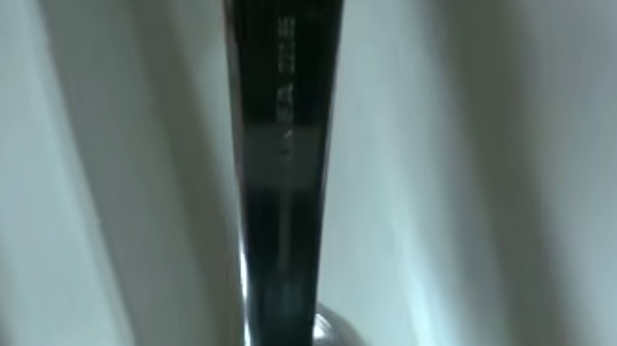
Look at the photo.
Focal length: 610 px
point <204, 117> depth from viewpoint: 211mm.
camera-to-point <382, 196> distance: 212mm.
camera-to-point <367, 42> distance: 206mm.
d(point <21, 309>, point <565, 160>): 200mm.
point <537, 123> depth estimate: 202mm.
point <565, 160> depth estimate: 202mm.
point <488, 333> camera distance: 209mm.
